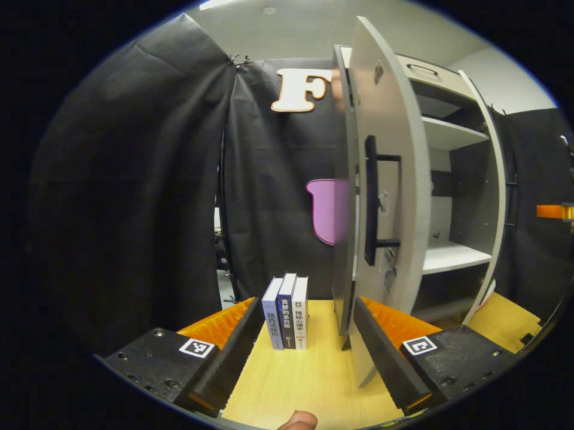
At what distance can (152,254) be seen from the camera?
1.568ft

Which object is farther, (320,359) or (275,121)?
(275,121)

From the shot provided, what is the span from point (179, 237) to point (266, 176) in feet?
1.351

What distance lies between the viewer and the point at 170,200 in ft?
1.725

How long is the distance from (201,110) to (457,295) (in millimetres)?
1183

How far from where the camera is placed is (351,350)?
42.4 centimetres

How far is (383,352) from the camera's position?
0.065 metres

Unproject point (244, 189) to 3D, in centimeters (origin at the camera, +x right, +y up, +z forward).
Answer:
(-16.4, 11.1, 71.9)

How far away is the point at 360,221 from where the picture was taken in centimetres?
36.4

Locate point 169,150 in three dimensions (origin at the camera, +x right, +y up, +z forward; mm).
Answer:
(-368, 225, 479)

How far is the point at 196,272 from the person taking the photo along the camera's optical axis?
24.15 inches

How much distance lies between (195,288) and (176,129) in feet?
2.045

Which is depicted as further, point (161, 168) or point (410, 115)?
point (161, 168)

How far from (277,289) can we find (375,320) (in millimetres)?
429

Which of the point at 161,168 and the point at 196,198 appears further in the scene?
the point at 196,198

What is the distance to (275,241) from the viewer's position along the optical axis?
75.7cm

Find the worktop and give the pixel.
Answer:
(307, 382)

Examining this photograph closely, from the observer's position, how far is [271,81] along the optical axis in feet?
2.176
